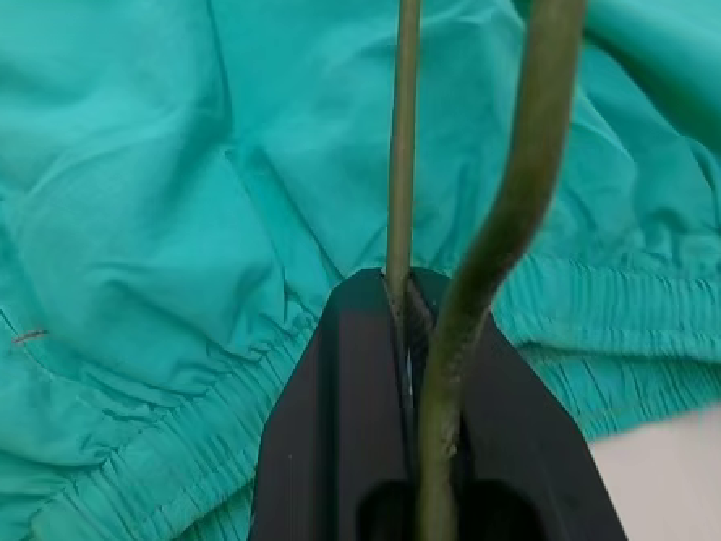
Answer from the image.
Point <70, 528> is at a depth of 11 centimetres.
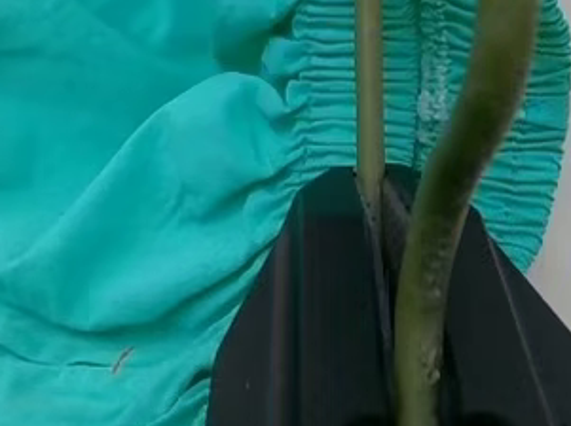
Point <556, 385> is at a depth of 6 centimetres.
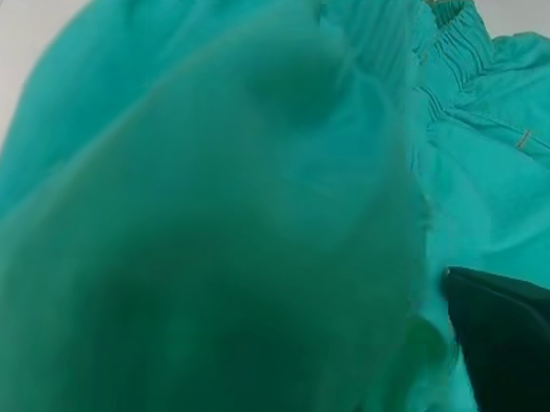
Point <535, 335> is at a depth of 7 centimetres.
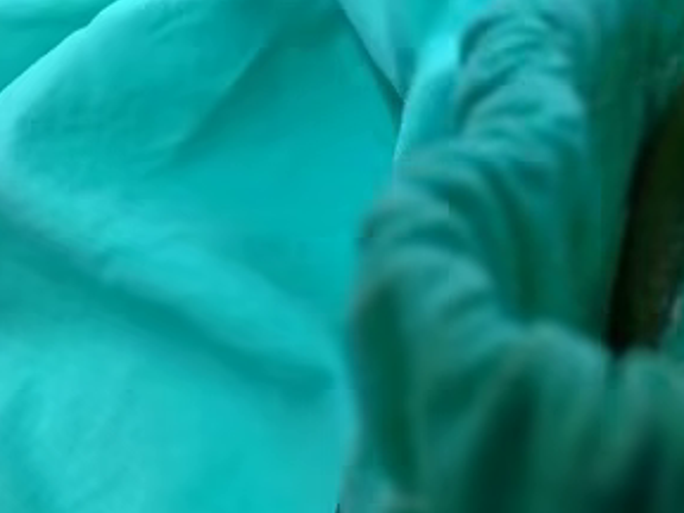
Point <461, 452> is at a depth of 7 centimetres.
